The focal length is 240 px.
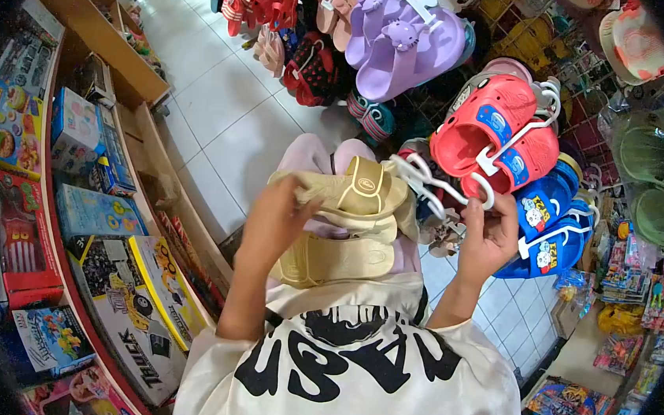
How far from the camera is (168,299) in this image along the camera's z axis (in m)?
0.353

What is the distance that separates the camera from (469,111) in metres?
0.265

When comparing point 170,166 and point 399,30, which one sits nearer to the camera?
point 399,30

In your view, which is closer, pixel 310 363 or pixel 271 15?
pixel 310 363

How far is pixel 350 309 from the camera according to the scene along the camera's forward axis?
322mm

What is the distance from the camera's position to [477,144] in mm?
310

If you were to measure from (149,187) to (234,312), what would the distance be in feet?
2.241

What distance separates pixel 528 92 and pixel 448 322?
333 mm

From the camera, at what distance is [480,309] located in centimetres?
97.6

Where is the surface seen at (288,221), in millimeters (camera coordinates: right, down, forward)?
(-51, 17, 287)

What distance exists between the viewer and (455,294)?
0.261 meters

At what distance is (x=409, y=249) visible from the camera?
45.1cm

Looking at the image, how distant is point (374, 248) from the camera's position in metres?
0.413

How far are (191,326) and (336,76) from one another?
763 mm

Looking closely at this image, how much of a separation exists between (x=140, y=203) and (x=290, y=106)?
782mm

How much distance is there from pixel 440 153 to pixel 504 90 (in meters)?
0.134

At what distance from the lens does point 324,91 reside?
2.458ft

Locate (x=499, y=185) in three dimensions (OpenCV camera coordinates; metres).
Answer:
(0.249, -0.032, 0.297)

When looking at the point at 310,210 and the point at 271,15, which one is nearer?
the point at 310,210

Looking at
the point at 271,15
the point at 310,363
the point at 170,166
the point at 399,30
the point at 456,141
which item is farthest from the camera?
the point at 170,166

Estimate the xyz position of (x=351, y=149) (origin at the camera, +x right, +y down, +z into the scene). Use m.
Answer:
(0.041, -0.118, 0.488)

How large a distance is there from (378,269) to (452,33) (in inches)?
16.12

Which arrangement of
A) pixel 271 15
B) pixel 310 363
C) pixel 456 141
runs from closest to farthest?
pixel 310 363 → pixel 456 141 → pixel 271 15
